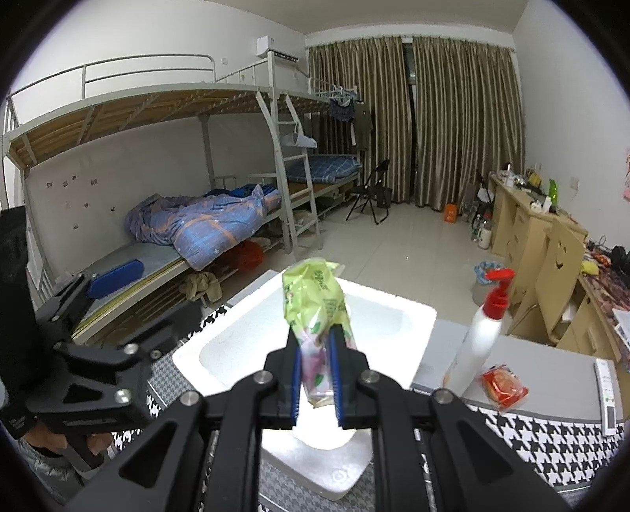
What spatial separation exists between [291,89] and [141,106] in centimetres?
269.7

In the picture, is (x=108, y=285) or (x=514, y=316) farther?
(x=514, y=316)

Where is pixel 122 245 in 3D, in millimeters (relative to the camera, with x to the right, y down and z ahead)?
(-1701, -206, 1616)

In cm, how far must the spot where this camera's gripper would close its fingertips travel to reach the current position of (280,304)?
13.5

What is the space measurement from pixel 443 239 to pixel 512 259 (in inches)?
40.60

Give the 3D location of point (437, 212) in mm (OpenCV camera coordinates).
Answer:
(1794, -827, 3182)

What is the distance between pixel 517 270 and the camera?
1.255 meters

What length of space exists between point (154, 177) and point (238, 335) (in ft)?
7.434

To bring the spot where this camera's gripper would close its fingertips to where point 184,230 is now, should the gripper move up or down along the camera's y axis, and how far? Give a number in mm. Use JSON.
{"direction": "up", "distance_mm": 254}

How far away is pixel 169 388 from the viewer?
0.301 metres

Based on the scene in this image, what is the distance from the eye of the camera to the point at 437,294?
1.621 metres

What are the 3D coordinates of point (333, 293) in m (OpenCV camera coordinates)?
(0.009, 0.013, 0.126)

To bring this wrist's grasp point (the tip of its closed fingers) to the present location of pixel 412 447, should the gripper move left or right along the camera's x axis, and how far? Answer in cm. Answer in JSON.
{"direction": "right", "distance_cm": 2.5}

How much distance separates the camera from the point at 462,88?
2.140 meters

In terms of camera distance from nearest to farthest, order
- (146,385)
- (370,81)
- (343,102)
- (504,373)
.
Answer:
1. (146,385)
2. (504,373)
3. (343,102)
4. (370,81)

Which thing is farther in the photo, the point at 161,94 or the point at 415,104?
the point at 415,104

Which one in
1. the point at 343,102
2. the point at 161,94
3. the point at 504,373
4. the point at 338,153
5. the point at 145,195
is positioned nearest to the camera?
the point at 504,373

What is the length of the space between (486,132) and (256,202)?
318.3cm

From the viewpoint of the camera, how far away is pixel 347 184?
3.314 meters

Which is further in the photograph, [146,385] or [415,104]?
[415,104]

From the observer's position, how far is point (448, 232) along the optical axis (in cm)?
254.9

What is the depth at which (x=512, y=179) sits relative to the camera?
1.688m

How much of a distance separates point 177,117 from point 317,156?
218.0 centimetres

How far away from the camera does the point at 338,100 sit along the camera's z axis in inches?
91.95

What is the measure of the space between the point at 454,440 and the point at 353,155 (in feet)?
12.637

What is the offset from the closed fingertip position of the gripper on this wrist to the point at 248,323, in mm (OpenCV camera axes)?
(-66, 17, 97)

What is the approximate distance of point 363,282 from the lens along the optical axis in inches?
71.63
